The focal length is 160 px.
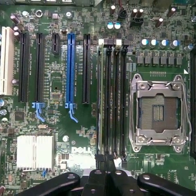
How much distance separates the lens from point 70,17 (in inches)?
8.60

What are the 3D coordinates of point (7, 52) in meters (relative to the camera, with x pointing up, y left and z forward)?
(0.057, 0.114, 0.202)

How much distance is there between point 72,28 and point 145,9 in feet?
0.340

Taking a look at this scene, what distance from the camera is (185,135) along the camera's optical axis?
211mm

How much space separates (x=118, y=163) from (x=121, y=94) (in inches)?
3.45

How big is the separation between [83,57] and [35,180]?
174 mm

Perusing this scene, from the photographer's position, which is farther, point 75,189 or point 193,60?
point 193,60

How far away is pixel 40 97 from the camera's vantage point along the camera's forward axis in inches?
8.26

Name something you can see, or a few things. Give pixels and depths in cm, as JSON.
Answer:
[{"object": "socket", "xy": [158, 110], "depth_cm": 21.3}, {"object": "ram", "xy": [100, 98], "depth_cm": 21.2}]

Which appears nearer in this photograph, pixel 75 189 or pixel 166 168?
pixel 75 189

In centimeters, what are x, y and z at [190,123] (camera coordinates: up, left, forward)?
(-3.3, -12.1, 21.0)

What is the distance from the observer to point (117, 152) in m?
0.209

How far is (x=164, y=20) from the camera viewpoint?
221 mm

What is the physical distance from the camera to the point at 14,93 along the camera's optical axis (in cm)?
21.2

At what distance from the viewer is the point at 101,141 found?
0.208 meters

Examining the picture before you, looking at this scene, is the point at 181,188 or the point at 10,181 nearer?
the point at 181,188

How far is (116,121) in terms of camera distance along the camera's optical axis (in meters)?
0.211

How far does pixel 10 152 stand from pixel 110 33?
0.208 meters
